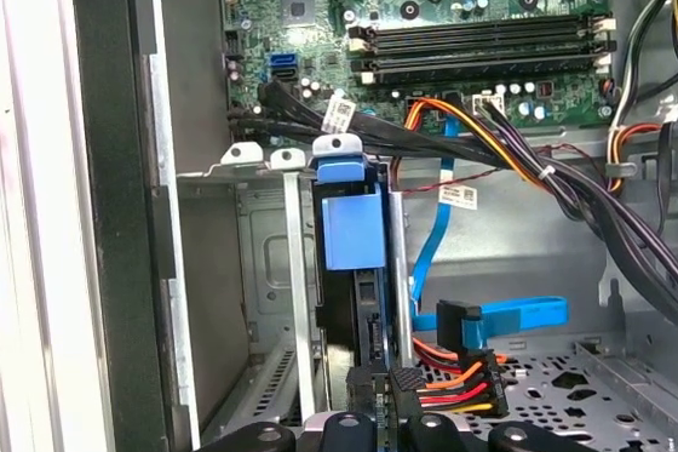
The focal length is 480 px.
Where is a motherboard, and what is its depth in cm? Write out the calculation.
Pixel: (381, 7)
Edges: (224, 18), (612, 18)
Size in pixels = 612 - 224 = 388 px
Physical size ≈ 24.0 cm
Distance from the camera = focal length * physical size / size in pixels = 480 * 24.0 / 388 = 29.7 cm
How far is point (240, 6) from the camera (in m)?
0.308
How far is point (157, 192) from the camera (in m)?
0.162
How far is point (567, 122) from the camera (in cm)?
30.5
